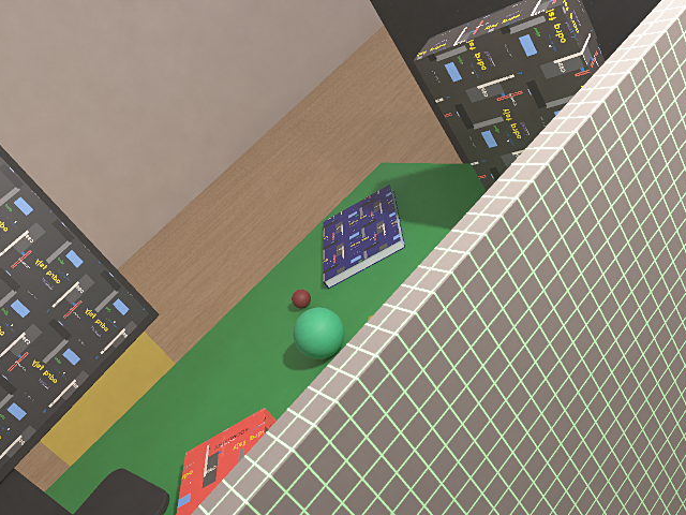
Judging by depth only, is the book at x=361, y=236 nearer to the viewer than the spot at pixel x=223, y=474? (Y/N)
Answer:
N
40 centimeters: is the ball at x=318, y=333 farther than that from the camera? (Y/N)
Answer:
Y
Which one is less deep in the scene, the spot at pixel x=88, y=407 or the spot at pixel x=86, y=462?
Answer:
spot at pixel x=86, y=462
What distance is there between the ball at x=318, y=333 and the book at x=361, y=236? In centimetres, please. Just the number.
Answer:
26.2
